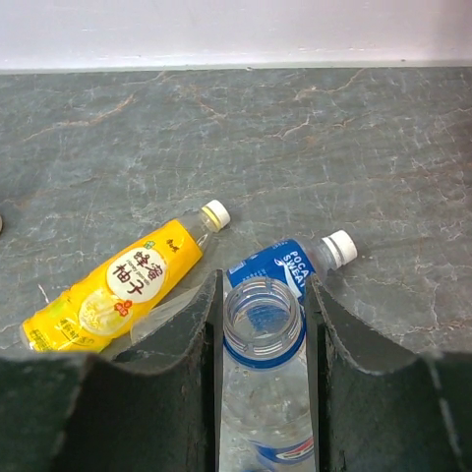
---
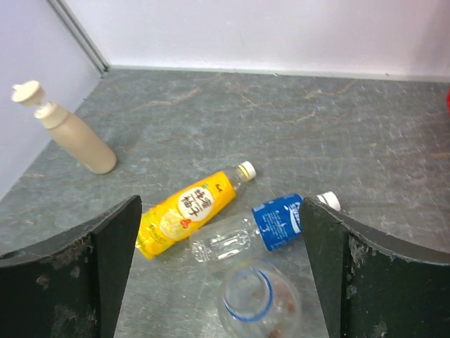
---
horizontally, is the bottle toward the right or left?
Left
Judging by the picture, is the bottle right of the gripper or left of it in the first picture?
Left
